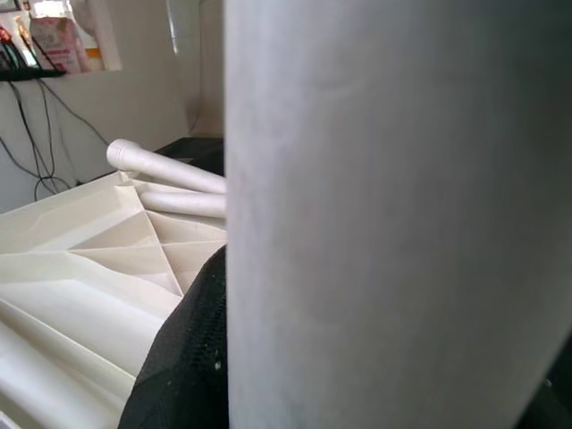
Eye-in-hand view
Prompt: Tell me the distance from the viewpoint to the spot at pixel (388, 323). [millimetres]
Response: 53 mm

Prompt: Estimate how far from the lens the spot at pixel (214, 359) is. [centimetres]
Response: 6.2 cm

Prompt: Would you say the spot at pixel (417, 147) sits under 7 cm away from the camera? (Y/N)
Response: Y

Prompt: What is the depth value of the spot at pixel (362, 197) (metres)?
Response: 0.049 m

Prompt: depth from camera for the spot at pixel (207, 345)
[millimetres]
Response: 63 mm

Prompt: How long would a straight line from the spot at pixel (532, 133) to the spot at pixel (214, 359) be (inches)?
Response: 2.3 in

